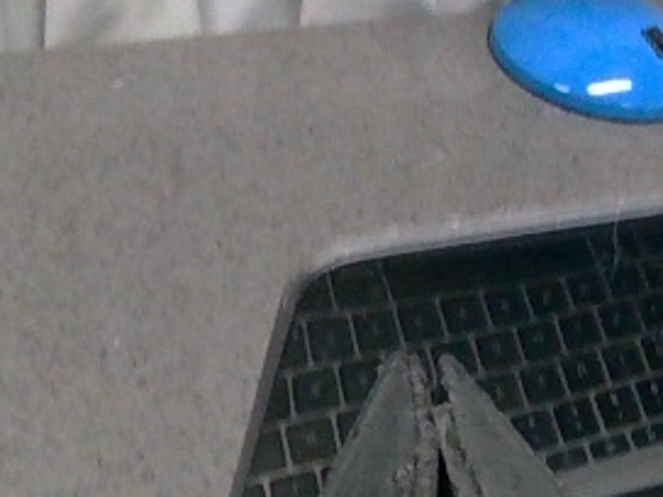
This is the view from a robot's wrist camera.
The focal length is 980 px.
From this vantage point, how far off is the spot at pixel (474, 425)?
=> 8.5 cm
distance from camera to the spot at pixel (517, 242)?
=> 15.6 cm
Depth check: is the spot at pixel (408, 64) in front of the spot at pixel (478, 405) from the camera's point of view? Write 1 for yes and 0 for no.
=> 0
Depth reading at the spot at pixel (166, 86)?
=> 55.3 cm
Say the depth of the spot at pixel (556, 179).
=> 53.6 cm
